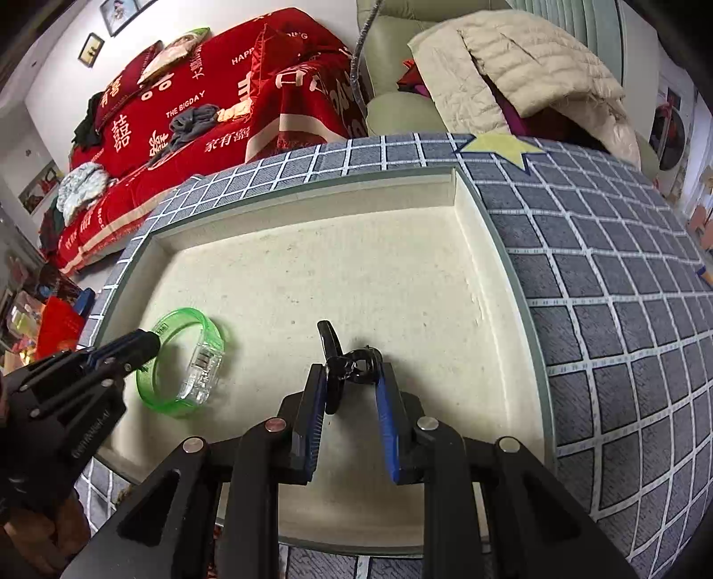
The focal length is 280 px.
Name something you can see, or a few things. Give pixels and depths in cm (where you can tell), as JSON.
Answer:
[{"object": "bangle", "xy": [187, 361]}, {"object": "tray floor", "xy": [357, 267], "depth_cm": 17.4}]

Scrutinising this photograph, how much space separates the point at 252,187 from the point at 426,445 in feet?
0.999

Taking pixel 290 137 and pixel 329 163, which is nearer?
pixel 329 163

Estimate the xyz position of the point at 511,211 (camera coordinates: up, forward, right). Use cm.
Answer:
(7.3, 17.9, 12.7)

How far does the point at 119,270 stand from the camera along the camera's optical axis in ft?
0.849

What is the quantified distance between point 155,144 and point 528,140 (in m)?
1.834

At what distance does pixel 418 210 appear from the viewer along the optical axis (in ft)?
0.637

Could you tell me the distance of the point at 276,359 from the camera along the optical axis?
0.148 metres

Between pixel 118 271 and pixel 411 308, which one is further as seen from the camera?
pixel 118 271

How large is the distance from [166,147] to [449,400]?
5.004 ft

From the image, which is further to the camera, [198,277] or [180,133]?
[180,133]

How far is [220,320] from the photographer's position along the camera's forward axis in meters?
0.173

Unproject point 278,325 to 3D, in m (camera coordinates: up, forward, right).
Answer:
(-0.012, 0.161, -0.042)

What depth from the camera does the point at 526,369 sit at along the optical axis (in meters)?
0.101

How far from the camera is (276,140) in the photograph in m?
0.696

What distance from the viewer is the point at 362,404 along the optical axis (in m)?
0.125

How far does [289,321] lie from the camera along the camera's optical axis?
0.526 ft

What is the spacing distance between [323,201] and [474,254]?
11.5 centimetres
